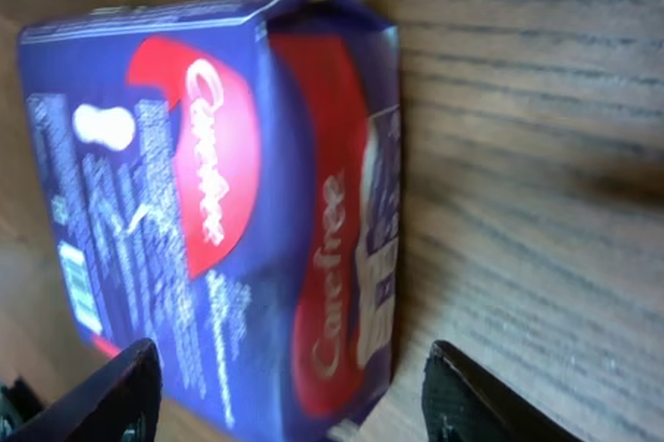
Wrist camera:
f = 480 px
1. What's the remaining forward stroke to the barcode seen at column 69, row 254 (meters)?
0.072m
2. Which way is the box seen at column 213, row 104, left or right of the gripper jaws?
left
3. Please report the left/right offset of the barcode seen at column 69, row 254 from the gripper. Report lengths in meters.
0.078m left
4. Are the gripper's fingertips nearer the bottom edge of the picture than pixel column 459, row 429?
no
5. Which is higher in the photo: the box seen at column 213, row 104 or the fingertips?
the box seen at column 213, row 104
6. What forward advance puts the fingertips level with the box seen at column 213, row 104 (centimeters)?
2.9cm
